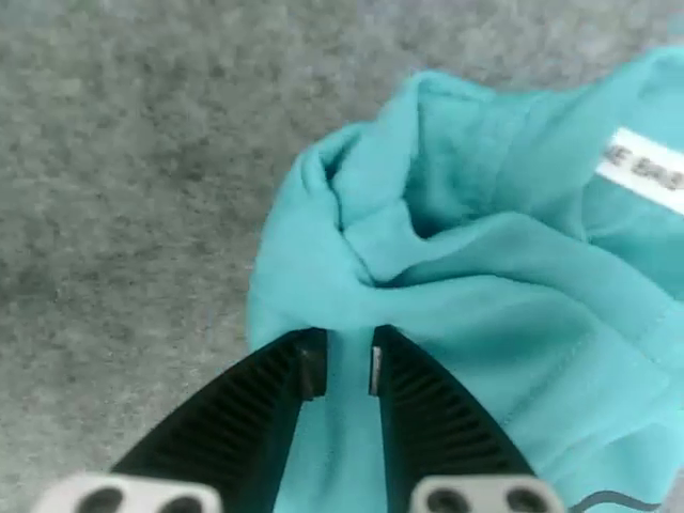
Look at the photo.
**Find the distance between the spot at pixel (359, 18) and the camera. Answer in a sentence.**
In this image, the depth of the spot at pixel (359, 18) is roughly 97 millimetres.

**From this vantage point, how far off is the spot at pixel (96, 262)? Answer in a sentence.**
The depth of the spot at pixel (96, 262) is 112 millimetres.

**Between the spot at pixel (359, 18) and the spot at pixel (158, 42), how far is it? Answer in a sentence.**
The actual distance between the spot at pixel (158, 42) and the spot at pixel (359, 18) is close to 40 millimetres.

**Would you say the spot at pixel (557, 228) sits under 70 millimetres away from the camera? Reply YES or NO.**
NO

